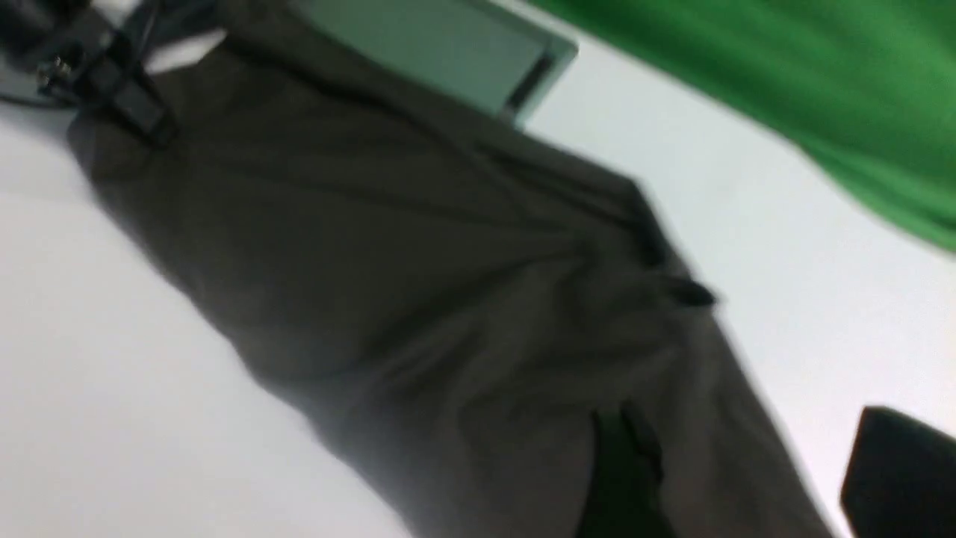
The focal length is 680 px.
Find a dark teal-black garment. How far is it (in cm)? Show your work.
Pixel: (436, 277)
Endpoints: (324, 444), (625, 178)
Size in the image = √((625 - 324)² + (444 - 178)²) = 402 px
Actual size ≈ 25.5 cm
Distance = focal length × actual size / size in the image = 680 × 25.5 / 402 = 43.1 cm
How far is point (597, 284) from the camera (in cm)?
42.1
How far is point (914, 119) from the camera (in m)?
0.404
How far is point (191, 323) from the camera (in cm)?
43.7
